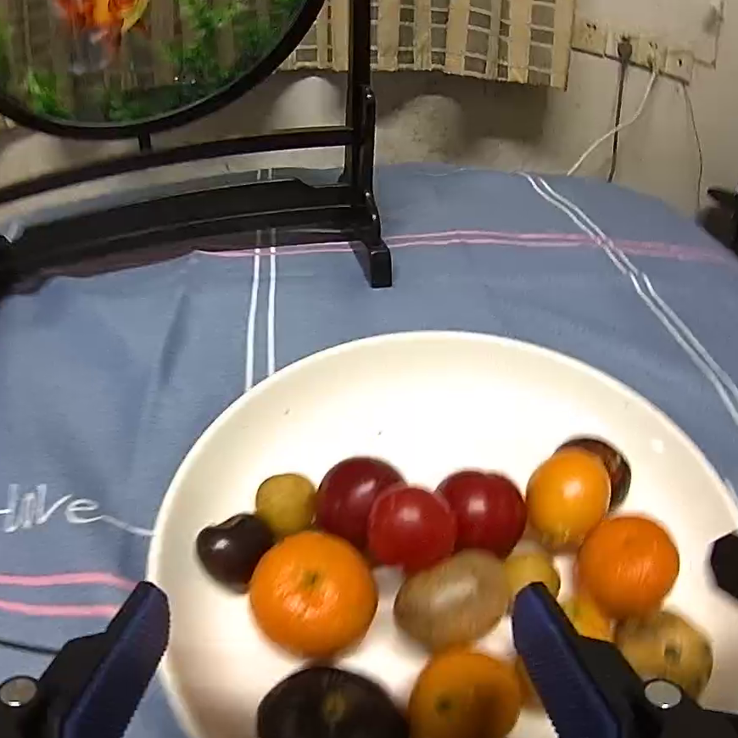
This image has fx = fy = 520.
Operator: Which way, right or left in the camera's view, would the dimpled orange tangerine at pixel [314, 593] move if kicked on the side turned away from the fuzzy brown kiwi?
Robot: Right.
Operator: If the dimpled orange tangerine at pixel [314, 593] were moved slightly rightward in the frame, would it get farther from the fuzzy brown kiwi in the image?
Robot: No.
